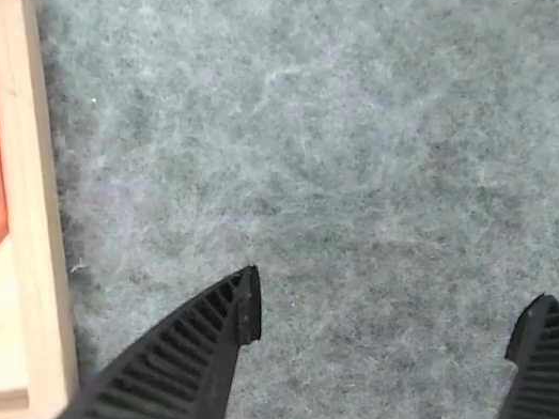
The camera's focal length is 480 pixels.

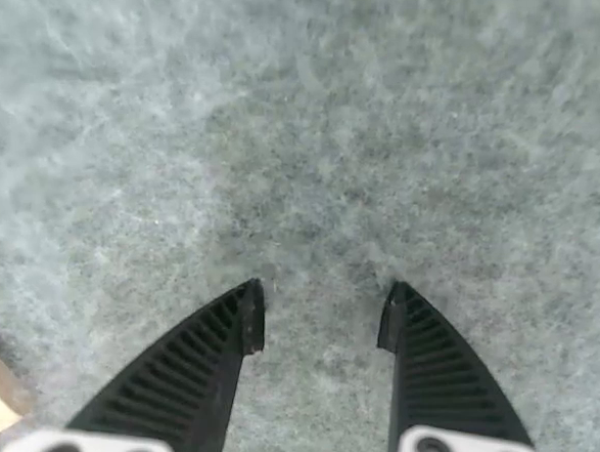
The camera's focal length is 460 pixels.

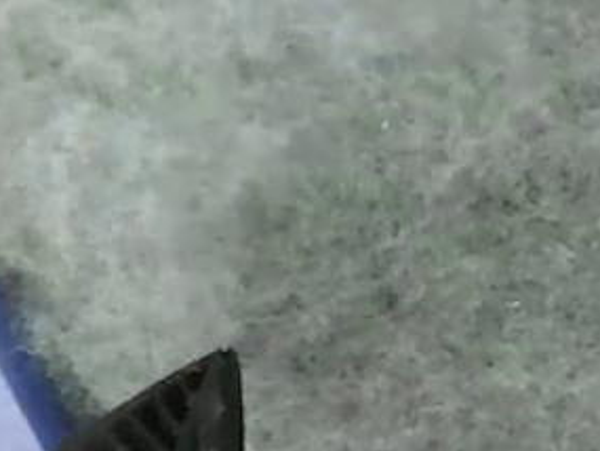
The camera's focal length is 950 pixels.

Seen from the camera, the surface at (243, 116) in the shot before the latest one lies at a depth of 111 millimetres.
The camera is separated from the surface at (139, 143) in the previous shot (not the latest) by 114 millimetres.
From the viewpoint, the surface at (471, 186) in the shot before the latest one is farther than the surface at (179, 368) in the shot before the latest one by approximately 23 millimetres.
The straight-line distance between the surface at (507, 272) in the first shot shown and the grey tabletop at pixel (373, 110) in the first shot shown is 63 millimetres.
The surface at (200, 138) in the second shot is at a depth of 113 millimetres.
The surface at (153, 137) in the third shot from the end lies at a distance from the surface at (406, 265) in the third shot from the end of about 84 millimetres.
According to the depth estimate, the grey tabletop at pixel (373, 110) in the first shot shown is 141 millimetres from the camera.
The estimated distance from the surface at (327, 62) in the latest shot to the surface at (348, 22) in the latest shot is 6 millimetres.
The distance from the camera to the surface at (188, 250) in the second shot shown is 125 millimetres.
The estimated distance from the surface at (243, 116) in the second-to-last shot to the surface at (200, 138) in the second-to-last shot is 12 millimetres.
